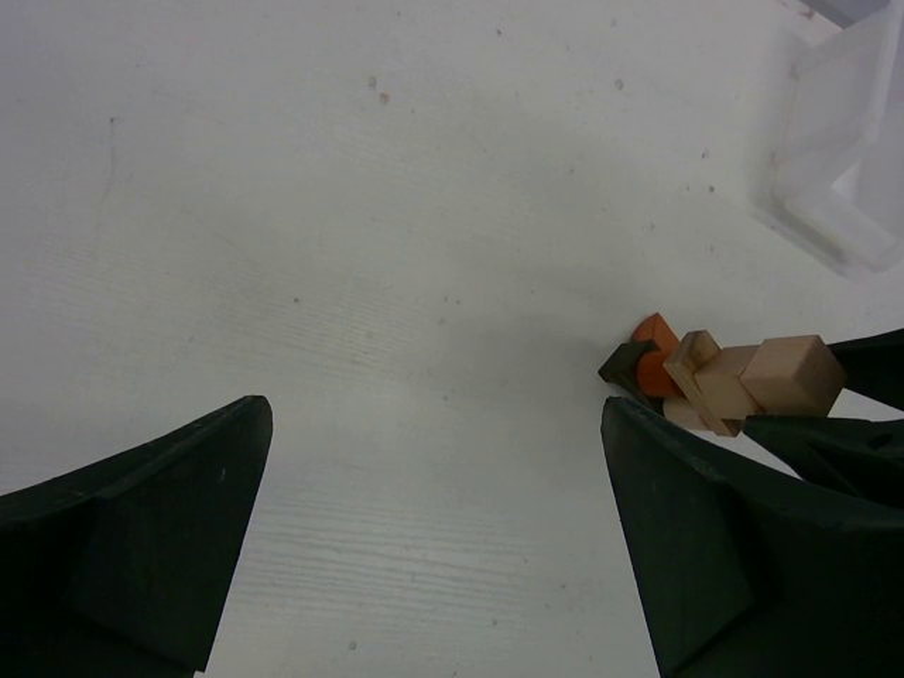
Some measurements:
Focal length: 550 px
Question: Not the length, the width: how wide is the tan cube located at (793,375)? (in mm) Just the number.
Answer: 50

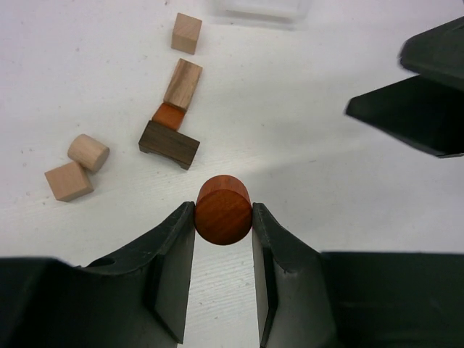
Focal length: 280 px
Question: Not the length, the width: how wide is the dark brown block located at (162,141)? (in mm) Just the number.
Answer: 29

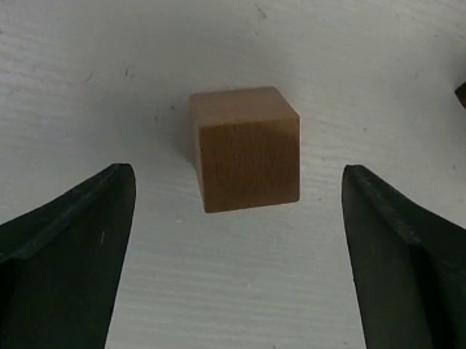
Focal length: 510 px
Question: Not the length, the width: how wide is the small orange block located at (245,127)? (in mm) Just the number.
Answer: 31

